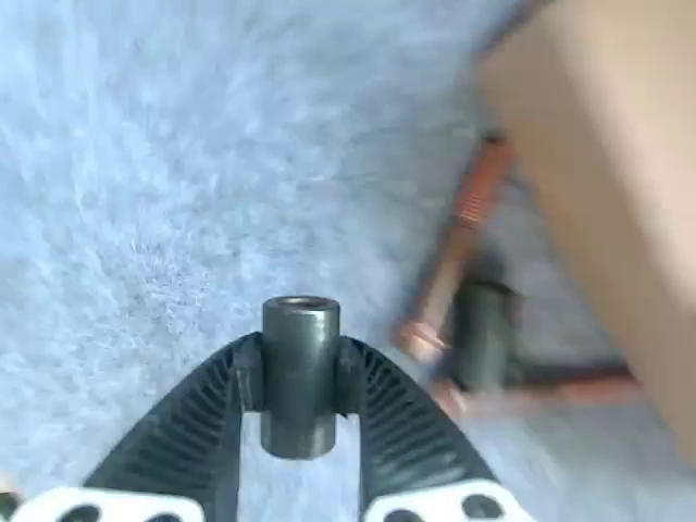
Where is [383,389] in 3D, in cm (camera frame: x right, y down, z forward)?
(0.9, 2.8, 10.3)

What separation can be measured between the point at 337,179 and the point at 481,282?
0.065 meters

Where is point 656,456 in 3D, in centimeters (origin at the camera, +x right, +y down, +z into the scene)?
(12.0, 7.6, 18.6)

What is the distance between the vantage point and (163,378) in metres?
0.182

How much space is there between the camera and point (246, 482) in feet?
0.605

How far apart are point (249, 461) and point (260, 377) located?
0.087 m

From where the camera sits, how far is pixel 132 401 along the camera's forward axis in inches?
7.16

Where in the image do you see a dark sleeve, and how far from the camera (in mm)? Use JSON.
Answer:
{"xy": [301, 327], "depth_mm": 110}

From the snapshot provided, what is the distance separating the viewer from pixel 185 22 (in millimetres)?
176

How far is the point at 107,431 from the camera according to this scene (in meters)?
0.182

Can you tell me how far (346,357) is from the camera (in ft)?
0.373

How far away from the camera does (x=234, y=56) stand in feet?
0.581

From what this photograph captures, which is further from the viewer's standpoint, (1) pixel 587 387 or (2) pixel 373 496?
(1) pixel 587 387

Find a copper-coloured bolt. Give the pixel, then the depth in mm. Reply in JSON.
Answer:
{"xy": [457, 256], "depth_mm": 177}

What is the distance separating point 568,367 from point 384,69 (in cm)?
12.8

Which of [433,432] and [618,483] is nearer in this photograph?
[433,432]

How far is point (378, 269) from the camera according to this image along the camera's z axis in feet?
0.597

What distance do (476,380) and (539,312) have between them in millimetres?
35
